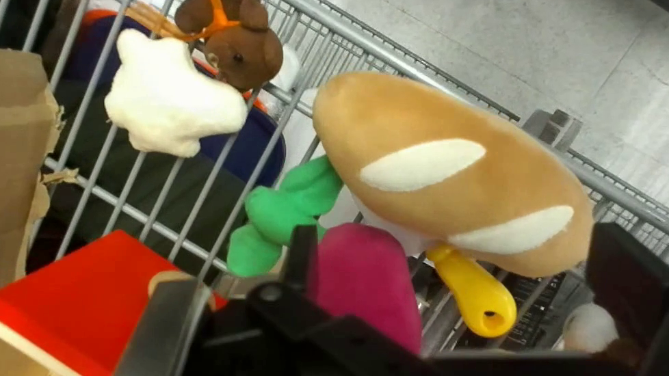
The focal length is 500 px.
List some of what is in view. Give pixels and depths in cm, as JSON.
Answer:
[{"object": "white plush", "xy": [168, 98], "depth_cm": 24.3}, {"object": "brown plush bear", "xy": [242, 47], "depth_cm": 23.0}]

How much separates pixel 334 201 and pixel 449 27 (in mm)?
762

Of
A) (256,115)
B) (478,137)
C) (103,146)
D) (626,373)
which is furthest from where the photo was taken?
(256,115)

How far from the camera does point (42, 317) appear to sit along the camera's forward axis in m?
0.209

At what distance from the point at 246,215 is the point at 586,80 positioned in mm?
829

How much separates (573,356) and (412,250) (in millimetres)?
158

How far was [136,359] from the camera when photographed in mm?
94

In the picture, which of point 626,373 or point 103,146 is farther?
point 103,146

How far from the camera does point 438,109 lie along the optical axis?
206 mm

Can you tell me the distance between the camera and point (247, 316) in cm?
11.2

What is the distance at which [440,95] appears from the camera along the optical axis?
213 millimetres

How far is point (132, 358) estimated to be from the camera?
0.095m

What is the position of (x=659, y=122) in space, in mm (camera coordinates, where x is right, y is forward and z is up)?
(600, 893, 122)

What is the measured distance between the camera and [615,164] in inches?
36.46

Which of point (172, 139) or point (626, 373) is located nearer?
point (626, 373)

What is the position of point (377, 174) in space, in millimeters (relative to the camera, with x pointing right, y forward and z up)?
(18, 211, 6)

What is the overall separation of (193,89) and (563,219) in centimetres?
17.7

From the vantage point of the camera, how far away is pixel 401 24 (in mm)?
940
